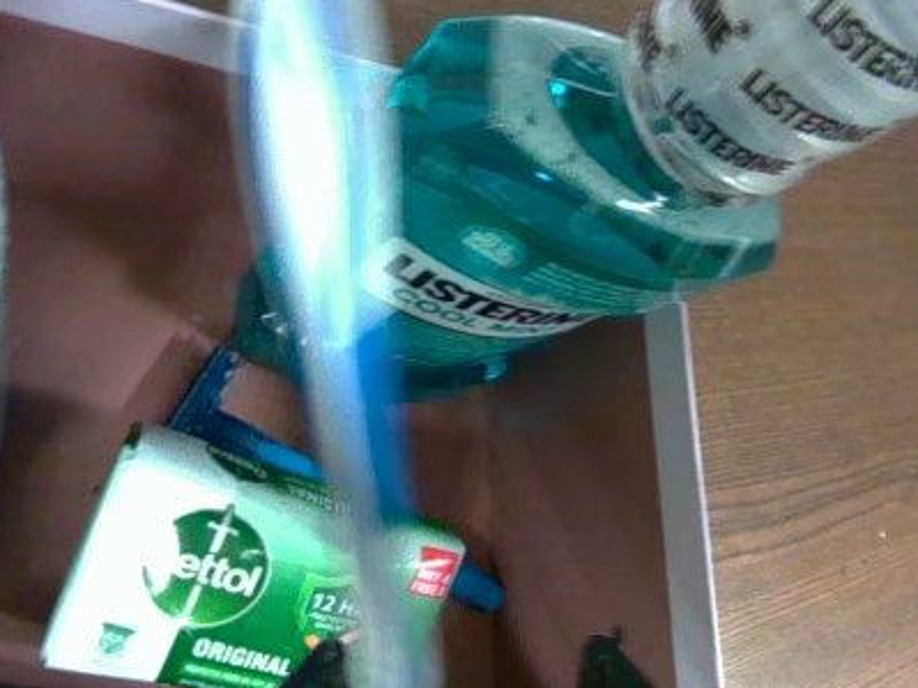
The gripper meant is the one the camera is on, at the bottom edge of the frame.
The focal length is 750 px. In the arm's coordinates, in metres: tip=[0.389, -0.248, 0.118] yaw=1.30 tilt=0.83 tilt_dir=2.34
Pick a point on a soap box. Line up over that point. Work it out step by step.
Soap box: pixel (210, 587)
Spot straight below the gripper: (267, 636)
Offset right in the image ≈ -0.015 m
Offset up in the image ≈ 0.012 m
Image right, in the arm's axes = (cos(yaw), sin(yaw)) = (cos(1.30), sin(1.30)) = (0.267, 0.964)
Image up, in the arm's axes = (-sin(yaw), cos(yaw)) = (-0.964, 0.267)
Move = offset right × image right + offset up × image up = -0.015 × (0.267, 0.964) + 0.012 × (-0.964, 0.267) = (-0.016, -0.011) m
Target = tip + move = (0.389, -0.248) + (-0.016, -0.011) = (0.373, -0.259) m
Length of the move = √((-0.016)² + (-0.011)²) = 0.019 m
Already lined up (within 0.02 m)? 0.019 < 0.02, so yes
